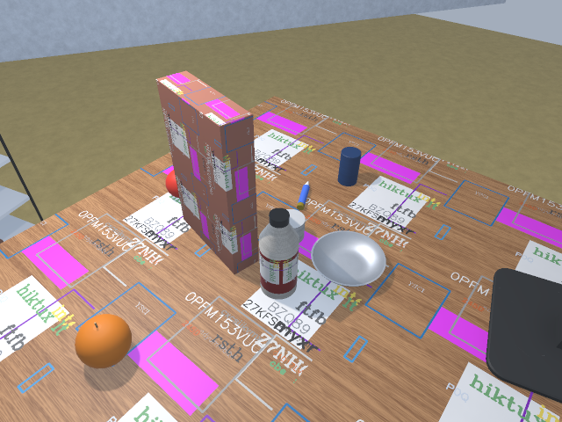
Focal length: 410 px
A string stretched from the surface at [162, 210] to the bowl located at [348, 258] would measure 15.2 inches.
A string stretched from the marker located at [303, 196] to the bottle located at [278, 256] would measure 10.6 inches.
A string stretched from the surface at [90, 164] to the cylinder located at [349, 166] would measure 79.9 inches.
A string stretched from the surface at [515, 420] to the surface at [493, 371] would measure 2.5 inches.
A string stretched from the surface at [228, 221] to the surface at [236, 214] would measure 0.6 inches.
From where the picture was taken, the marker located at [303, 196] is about 33.7 inches away.
